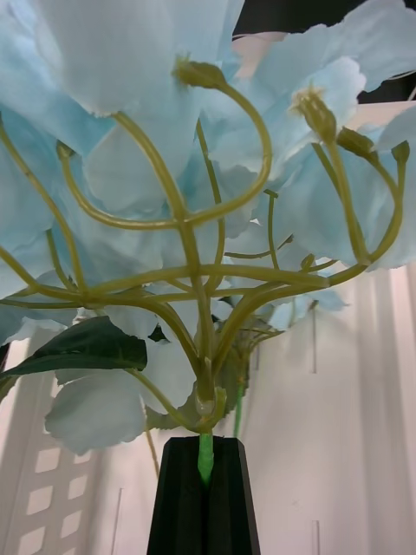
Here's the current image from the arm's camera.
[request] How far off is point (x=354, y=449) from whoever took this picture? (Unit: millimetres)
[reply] around 255 mm
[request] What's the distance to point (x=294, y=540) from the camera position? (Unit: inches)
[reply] around 9.6 in
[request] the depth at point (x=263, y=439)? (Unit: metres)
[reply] around 0.271 m
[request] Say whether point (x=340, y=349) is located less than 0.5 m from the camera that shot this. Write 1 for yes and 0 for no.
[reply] 1
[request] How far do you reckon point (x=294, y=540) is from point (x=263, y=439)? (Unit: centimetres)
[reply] around 7.0 cm
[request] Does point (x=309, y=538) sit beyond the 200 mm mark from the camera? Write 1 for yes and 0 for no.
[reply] 1
